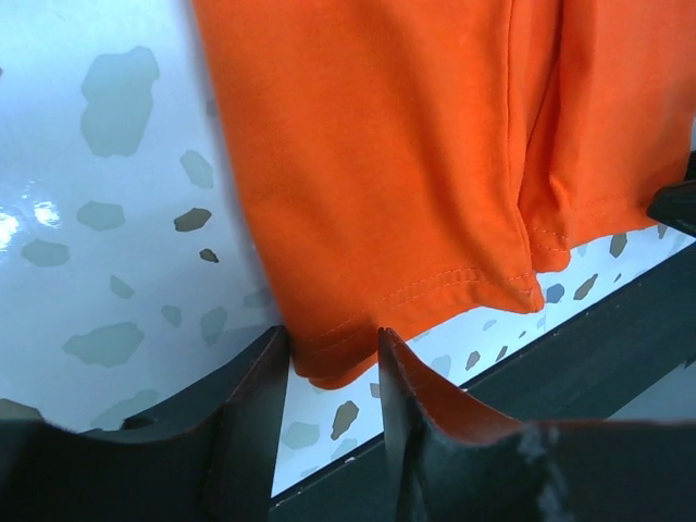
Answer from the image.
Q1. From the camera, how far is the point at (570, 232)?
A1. 16.1 centimeters

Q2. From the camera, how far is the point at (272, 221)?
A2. 12.5 centimeters

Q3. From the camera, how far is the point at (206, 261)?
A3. 12.8 centimeters

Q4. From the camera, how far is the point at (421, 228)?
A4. 15.1 centimeters

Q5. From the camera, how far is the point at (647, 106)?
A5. 17.9 centimeters

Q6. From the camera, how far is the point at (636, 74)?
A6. 16.9 centimeters

